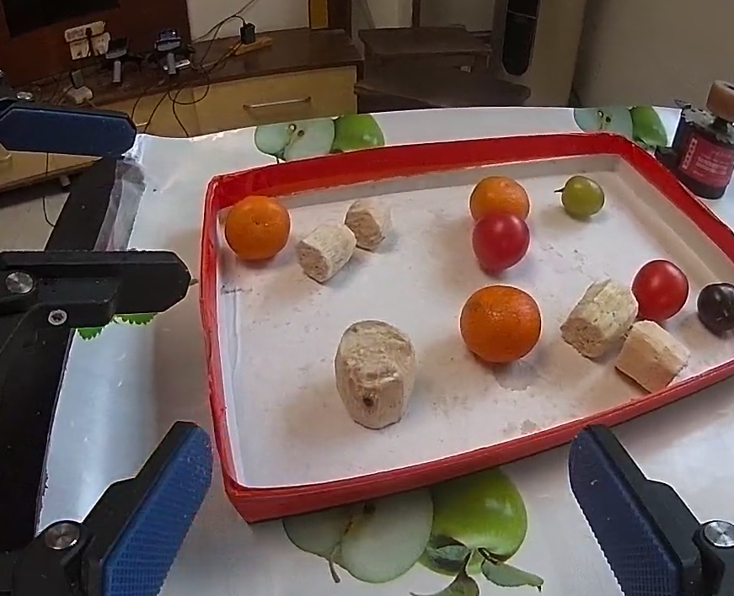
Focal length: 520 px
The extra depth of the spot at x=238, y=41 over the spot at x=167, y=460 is 170.9 centimeters.
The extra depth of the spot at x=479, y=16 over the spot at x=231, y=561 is 181.9 centimeters.
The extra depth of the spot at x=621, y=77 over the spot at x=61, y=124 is 158.6 centimeters.
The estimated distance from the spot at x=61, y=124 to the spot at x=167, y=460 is 13.7 centimeters.
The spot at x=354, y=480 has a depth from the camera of 16.5 centimeters.
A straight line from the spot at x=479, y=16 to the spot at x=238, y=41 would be 103.2 centimeters long.
